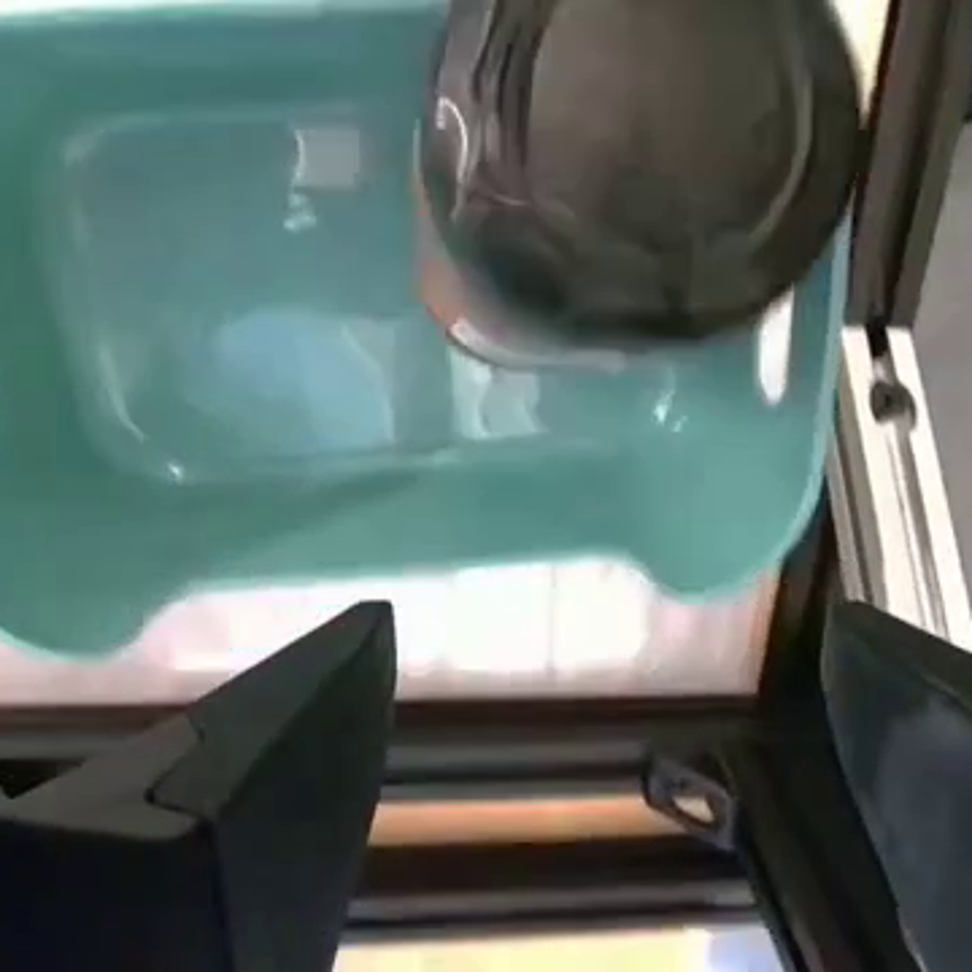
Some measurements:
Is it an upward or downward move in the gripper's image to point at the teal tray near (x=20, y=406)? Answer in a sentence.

From the wrist cam's viewpoint, getting the tool on the teal tray near (x=20, y=406) means going up.

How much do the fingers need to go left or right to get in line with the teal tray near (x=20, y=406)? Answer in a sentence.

For the fingers to line up with the teal tray near (x=20, y=406), the hand should shift 11.2 centimeters left.

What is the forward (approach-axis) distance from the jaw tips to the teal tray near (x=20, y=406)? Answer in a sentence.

Only counting the approach direction, the teal tray near (x=20, y=406) is forward of the fingertip plane by 7.0 centimeters.

